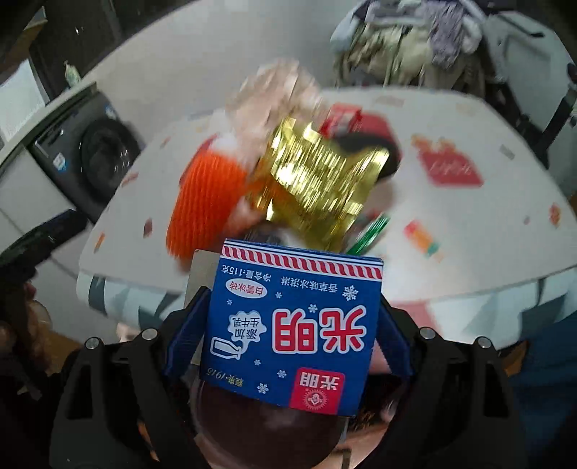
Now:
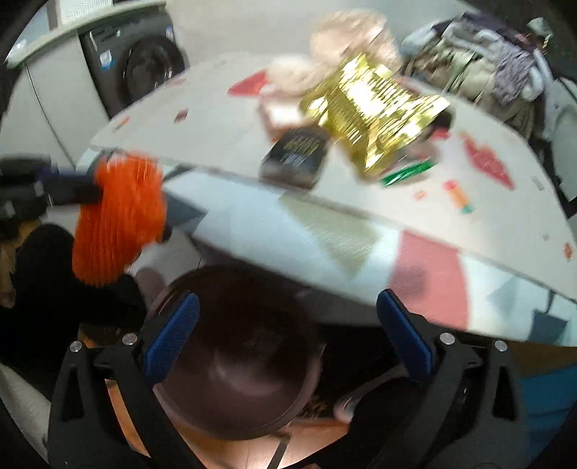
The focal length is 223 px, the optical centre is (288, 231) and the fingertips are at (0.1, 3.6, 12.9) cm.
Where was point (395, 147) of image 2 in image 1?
[341, 230]
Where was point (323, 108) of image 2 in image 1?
[266, 200]
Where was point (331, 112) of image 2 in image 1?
[274, 202]
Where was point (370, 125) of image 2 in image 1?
[314, 211]
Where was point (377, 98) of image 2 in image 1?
[313, 176]
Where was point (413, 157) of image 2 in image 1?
[366, 220]
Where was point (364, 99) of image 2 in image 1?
[300, 182]
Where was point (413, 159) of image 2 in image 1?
[367, 222]
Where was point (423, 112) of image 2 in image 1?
[363, 178]
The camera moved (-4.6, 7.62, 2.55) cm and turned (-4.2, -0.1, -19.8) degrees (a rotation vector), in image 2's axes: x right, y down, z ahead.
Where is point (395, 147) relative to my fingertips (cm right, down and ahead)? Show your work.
In image 1: (341, 230)
Lens distortion: too large to triangulate
Estimated depth ≈ 17.1 cm
Right of the camera ≈ 9.5 cm
Down from the camera ≈ -7.5 cm
Offset = (right, down, depth) - fingertips = (9.5, -7.5, 17.1) - (0.1, 3.6, 12.9) = (9.4, -11.1, 4.2) cm
If I closed now, would that point be between the fingertips? no
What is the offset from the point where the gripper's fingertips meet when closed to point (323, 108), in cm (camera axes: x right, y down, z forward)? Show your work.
In image 1: (266, 200)
Lens distortion: too large to triangulate
Estimated depth ≈ 21.7 cm
Right of the camera ≈ 3.8 cm
Down from the camera ≈ -13.5 cm
Offset = (right, down, depth) - fingertips = (3.8, -13.5, 21.7) - (0.1, 3.6, 12.9) = (3.7, -17.1, 8.8) cm
If I closed now, would that point be between the fingertips? no
